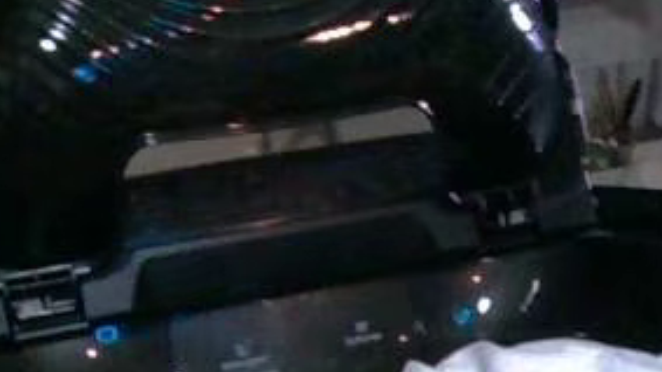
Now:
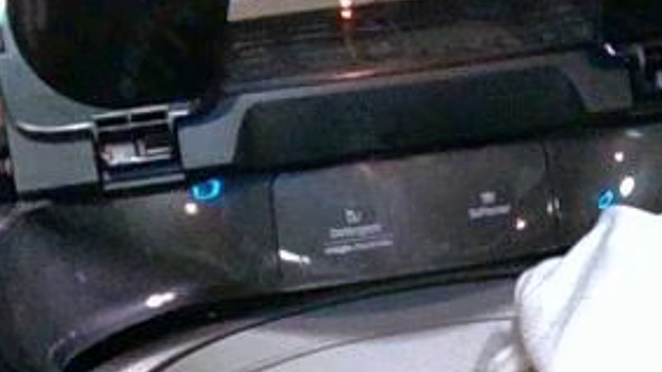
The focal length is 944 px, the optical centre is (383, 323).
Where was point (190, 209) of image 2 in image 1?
[93, 353]
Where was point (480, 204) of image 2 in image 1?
[355, 333]
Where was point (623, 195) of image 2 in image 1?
[480, 314]
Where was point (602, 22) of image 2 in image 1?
[446, 175]
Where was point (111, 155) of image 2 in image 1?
[20, 310]
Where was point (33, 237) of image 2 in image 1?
out of view
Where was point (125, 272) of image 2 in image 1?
out of view
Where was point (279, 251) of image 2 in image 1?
out of view
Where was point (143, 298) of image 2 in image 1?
out of view
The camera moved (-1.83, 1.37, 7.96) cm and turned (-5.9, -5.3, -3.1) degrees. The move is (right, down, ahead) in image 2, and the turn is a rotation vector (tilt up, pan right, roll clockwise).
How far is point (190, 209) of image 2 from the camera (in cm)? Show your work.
In image 1: (93, 353)
Lens distortion: small
With the camera's turn undone = (93, 353) rotated by (5.9, 5.3, 3.1) degrees = (187, 243)
Parallax in y = 243 - 209 = 34 px
Pixels from centre = 243 - 323 = -80 px
Depth = (focal length · move down - pixels from centre · move ahead) / parallax = (944 · 1.37 - (-80) · 7.96) / 34 = (1293.28 - (-636.8)) / 34 = 1930.08 / 34 = 56.8 cm
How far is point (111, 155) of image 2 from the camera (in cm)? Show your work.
In image 1: (20, 310)
Lens distortion: small
With the camera's turn undone = (20, 310) rotated by (5.9, 5.3, 3.1) degrees = (119, 197)
Parallax in y = 197 - 155 = 42 px
Pixels from centre = 197 - 323 = -126 px
Depth = (focal length · move down - pixels from centre · move ahead) / parallax = (944 · 1.37 - (-126) · 7.96) / 42 = (1293.28 - (-1002.96)) / 42 = 2296.24 / 42 = 54.7 cm
